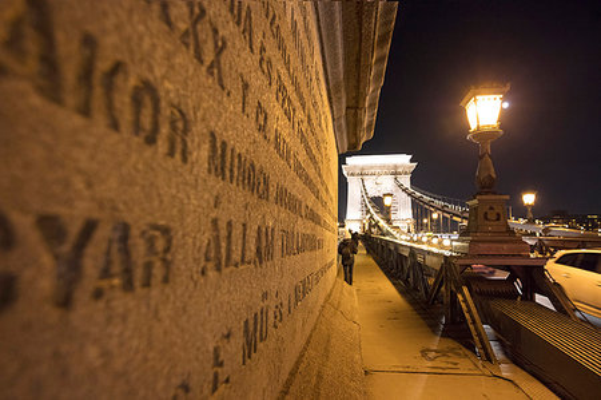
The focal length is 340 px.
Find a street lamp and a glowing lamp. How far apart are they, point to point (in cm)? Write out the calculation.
Street lamp: pixel (485, 197), depth: about 458.7 cm
Glowing lamp: pixel (485, 130), depth: about 464.5 cm
Offset in the image plane: about 90.6 cm
Depth offset = 464.5 - 458.7 = 5.8 cm
Total distance = sqrt(offset in the image plane^2 + depth offset^2) = sqrt(90.6^2 + 5.8^2) = 90.8 cm
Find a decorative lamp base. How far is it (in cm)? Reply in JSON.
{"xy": [489, 229], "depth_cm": 448.3}
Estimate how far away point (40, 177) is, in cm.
104.9
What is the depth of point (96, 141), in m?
1.11
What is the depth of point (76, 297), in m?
1.08
